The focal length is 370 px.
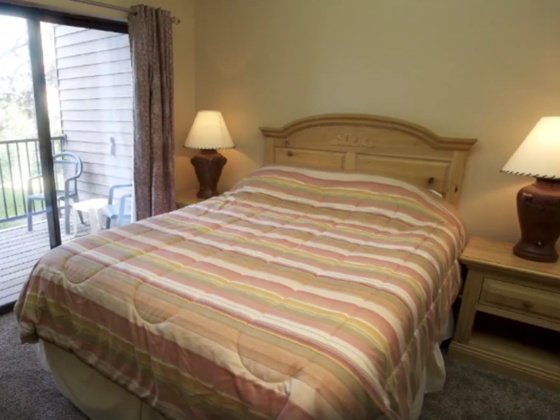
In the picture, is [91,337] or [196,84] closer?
[91,337]

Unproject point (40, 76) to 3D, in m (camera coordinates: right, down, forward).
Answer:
(-1.53, -0.86, 2.38)

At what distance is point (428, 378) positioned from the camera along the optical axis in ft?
5.78

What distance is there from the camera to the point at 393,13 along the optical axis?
2.36m

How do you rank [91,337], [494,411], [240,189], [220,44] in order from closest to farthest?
[91,337] → [494,411] → [240,189] → [220,44]

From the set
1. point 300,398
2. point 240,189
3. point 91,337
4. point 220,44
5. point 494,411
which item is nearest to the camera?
point 300,398

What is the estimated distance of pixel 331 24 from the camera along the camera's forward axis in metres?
2.58

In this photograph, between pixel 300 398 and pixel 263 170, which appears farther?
pixel 263 170

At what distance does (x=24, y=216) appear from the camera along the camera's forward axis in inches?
130

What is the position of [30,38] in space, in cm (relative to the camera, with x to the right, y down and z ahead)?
(-154, -106, 229)

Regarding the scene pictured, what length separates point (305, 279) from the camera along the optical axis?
54.2 inches

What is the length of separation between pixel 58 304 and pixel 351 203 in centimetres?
157

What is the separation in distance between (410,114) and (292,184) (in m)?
0.91

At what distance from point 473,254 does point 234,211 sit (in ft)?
4.43

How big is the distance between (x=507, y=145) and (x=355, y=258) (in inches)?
51.4

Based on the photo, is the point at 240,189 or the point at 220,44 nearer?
the point at 240,189

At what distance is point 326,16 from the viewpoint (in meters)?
2.58

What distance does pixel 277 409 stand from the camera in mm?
904

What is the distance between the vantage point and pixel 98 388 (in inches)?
57.5

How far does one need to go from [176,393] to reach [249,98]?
2.43m

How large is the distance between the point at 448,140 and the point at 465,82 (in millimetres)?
358

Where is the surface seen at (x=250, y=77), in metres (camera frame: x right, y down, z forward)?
(-0.24, -1.07, 3.01)

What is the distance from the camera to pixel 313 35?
2.67 m
